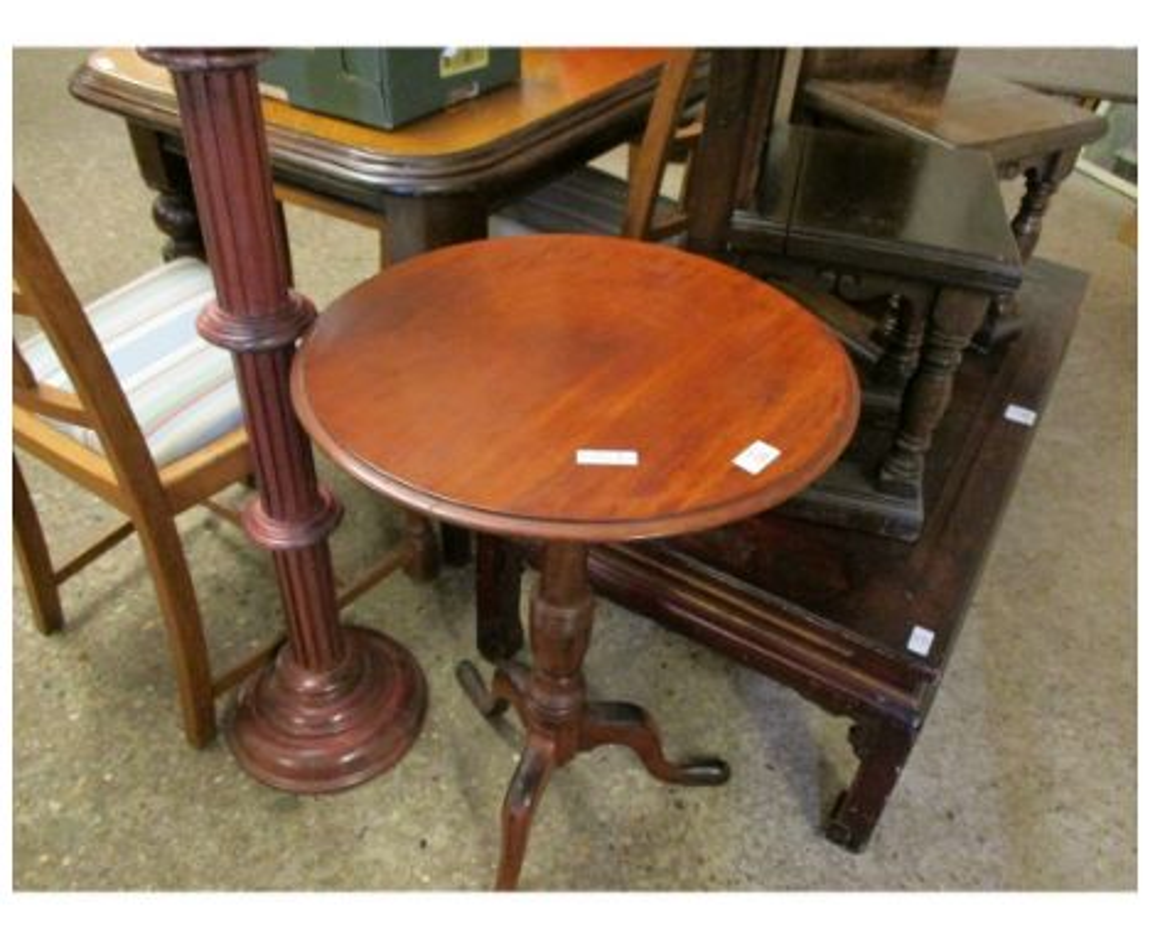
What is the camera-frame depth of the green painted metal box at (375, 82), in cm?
131.2
